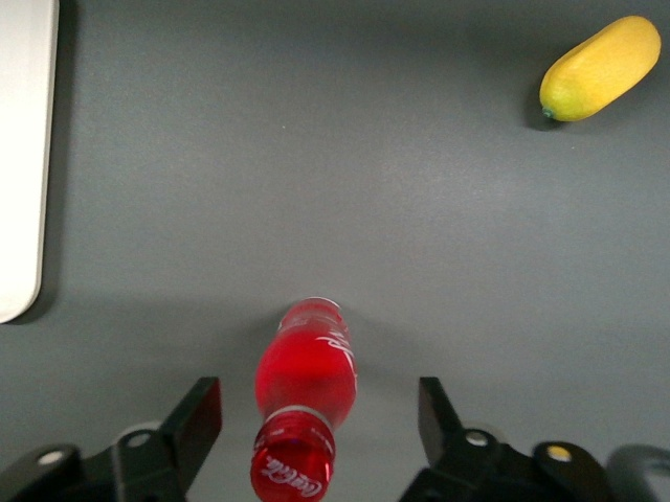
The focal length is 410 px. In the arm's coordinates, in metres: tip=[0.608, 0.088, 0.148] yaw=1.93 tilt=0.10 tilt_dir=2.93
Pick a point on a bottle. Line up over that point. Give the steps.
Bottle: pixel (306, 373)
Spot straight below the gripper: (315, 370)
Error right in the picture ≈ -0.004 m
Error up in the picture ≈ -0.002 m
Picture right, in the arm's axes = (cos(yaw), sin(yaw)) = (cos(1.93), sin(1.93)) = (-0.352, 0.936)
Picture up, in the arm's axes = (-sin(yaw), cos(yaw)) = (-0.936, -0.352)
Move = error right × picture right + error up × picture up = -0.004 × (-0.352, 0.936) + (-0.002) × (-0.936, -0.352) = (0.003, -0.003) m
New position = tip + move = (0.608, 0.088) + (0.003, -0.003) = (0.611, 0.085) m
Distance to move = √(0.003² + (-0.003)²) = 0.004 m
Lined up already (within 0.02 m)? 0.004 < 0.02, so yes
